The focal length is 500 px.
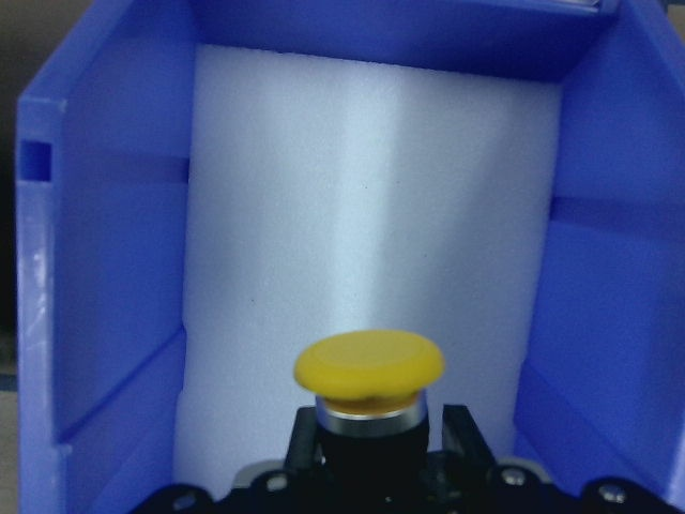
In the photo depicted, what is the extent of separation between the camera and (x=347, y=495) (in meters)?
0.129

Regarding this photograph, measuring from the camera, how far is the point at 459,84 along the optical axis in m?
0.231

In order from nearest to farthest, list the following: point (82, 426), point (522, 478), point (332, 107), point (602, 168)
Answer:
point (522, 478) < point (82, 426) < point (602, 168) < point (332, 107)

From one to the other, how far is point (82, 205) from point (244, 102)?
0.108m

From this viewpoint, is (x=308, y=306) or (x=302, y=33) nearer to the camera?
(x=302, y=33)

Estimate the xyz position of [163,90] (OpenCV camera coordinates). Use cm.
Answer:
(-7.1, -6.5, 19.4)

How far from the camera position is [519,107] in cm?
23.3

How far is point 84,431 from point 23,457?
1.8 centimetres

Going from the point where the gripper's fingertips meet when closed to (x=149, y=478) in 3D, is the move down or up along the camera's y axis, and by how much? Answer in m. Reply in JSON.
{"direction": "down", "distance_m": 0.040}

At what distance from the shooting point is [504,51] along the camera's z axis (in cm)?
21.6

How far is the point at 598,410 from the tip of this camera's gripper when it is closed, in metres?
0.088

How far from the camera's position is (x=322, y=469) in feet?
0.439

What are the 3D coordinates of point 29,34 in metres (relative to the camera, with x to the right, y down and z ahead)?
(-0.166, -0.117, 0.260)

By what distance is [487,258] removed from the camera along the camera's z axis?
0.242m

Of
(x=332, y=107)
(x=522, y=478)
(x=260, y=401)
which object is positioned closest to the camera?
(x=522, y=478)

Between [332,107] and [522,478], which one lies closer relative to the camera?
[522,478]

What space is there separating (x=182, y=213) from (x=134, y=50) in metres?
0.081

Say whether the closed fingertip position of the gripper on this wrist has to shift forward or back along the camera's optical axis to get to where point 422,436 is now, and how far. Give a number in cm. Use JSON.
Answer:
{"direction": "back", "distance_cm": 2.5}

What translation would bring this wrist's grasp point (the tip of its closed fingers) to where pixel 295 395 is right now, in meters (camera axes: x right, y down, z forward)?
(-0.036, 0.012, 0.092)

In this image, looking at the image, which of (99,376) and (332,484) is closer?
(332,484)

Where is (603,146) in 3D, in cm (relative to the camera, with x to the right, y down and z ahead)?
(10.3, -4.4, 19.9)

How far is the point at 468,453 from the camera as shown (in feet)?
0.414

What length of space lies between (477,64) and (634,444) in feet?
0.543

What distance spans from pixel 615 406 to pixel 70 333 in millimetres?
182

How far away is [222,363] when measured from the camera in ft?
0.815

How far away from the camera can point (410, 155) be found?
0.771ft

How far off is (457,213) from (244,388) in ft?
0.448
